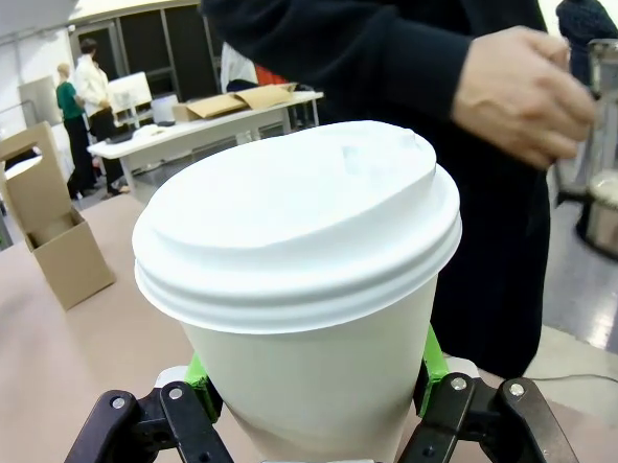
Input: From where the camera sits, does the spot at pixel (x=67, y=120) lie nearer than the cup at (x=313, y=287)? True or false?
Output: false
